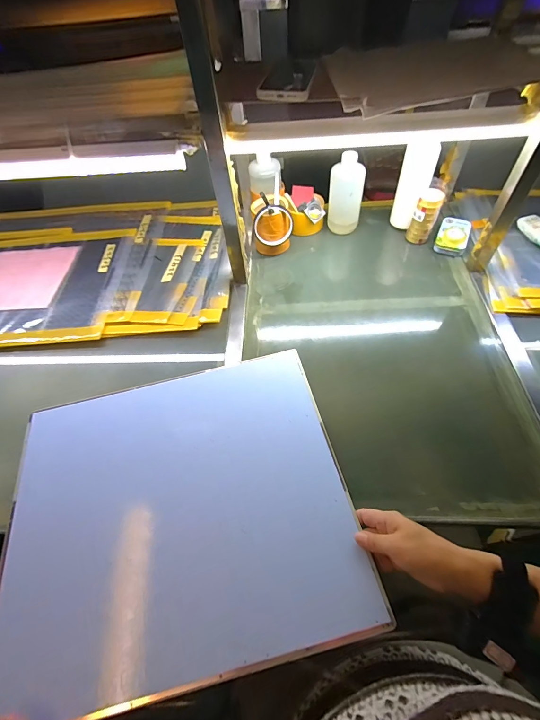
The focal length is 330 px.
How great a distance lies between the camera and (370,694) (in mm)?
320

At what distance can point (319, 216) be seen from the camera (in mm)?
770

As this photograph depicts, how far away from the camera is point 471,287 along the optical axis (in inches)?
26.87

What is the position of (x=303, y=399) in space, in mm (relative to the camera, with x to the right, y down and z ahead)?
(57, 67, 562)

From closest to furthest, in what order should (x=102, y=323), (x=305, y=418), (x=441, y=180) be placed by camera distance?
1. (x=305, y=418)
2. (x=102, y=323)
3. (x=441, y=180)

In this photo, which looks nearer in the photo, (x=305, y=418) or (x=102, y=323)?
(x=305, y=418)

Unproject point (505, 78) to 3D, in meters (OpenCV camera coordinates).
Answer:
(0.410, -0.491, 0.579)

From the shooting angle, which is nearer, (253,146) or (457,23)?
(253,146)

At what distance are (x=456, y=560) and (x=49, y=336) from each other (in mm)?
751

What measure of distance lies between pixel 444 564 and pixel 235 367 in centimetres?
41.6

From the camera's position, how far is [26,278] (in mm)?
766

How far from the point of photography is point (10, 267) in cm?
79.7

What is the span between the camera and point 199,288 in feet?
2.363

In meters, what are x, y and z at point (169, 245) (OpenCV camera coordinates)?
(-0.244, -0.277, 0.805)

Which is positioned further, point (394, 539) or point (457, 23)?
point (457, 23)

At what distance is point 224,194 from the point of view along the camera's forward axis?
0.563 metres

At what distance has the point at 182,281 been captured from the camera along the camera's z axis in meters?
0.735

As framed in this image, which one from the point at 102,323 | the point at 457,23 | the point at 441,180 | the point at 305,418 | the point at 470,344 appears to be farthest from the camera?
the point at 457,23

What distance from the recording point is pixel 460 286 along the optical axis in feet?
2.265

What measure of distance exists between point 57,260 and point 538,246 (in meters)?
1.106

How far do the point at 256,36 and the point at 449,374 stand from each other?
1308 mm

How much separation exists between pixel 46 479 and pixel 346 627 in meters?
0.471

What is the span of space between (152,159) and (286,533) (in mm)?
603
